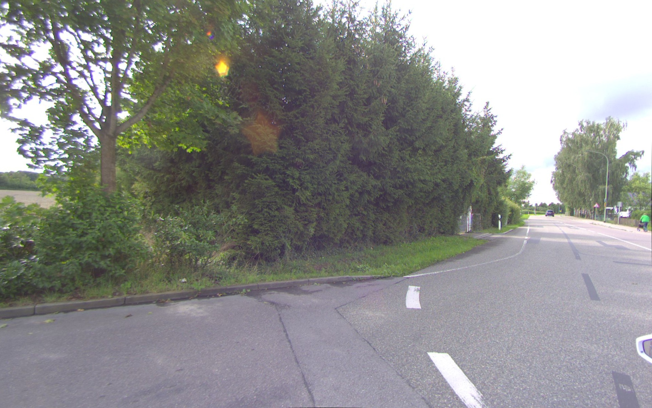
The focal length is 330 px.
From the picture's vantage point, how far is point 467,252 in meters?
11.1

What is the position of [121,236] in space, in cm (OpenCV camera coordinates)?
(-347, 48, 559)

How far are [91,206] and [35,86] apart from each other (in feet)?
6.83

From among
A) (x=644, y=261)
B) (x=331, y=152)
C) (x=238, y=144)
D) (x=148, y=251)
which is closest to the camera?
(x=148, y=251)

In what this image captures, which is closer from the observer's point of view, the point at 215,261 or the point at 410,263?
the point at 215,261

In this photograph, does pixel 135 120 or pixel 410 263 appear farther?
pixel 410 263

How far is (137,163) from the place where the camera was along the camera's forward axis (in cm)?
1104

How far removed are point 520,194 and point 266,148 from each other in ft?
133

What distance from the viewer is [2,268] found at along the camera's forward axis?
14.6ft

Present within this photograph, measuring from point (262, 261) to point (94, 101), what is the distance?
4285 mm

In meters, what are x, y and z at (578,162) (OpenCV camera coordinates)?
(46.59, -7.86, 62.25)

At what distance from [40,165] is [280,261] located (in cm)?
458

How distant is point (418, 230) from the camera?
49.0 feet

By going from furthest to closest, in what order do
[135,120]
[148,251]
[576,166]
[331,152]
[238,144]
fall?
[576,166] > [238,144] > [331,152] > [135,120] > [148,251]

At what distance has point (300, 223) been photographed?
26.8ft

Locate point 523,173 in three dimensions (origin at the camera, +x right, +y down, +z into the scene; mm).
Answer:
(23468, -3843, 40289)

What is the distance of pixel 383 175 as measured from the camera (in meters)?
10.3

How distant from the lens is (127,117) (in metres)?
5.99

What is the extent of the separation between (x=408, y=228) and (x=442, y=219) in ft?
12.3

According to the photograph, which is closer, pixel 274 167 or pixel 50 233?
pixel 50 233

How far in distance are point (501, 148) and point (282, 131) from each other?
22614 mm

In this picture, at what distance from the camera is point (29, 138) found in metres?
5.48

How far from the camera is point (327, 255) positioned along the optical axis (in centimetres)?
875
